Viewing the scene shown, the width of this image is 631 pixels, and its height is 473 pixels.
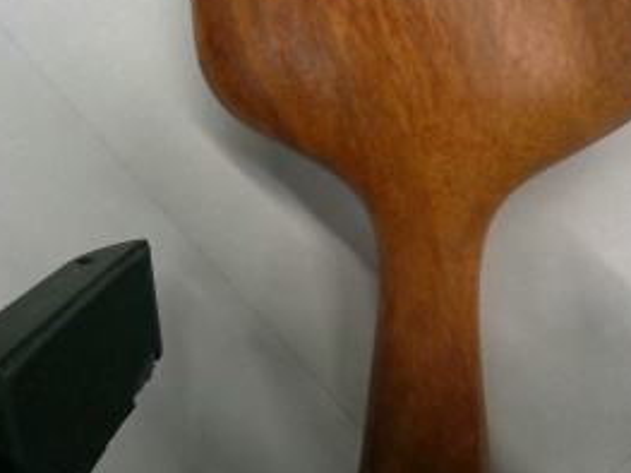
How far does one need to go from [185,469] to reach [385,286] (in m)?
0.07

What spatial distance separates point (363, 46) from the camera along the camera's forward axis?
79mm

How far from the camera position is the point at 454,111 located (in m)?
0.08

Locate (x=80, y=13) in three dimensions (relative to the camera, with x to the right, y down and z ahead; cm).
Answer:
(-5.5, -5.2, 12.7)

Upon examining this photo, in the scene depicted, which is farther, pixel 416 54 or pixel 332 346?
pixel 332 346

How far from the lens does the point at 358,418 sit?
0.372ft

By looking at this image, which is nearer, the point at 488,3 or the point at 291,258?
the point at 488,3

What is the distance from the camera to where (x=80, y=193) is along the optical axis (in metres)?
0.12

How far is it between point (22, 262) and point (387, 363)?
9.0 cm

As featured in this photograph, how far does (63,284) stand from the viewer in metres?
0.08

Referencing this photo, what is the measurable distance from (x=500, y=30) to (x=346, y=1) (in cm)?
2.3

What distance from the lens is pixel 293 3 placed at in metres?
0.08

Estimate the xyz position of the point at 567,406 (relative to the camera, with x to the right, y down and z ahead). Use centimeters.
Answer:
(5.4, 3.7, 10.8)

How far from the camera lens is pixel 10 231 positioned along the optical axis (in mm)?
126

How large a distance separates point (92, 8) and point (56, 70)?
17 millimetres

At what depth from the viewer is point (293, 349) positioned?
11.6 cm

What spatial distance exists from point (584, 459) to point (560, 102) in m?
0.08

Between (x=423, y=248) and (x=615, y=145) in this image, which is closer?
(x=423, y=248)

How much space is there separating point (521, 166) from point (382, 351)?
0.04 m

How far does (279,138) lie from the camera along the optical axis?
8.7cm

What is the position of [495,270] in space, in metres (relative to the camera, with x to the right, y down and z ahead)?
(0.040, 0.007, 0.111)
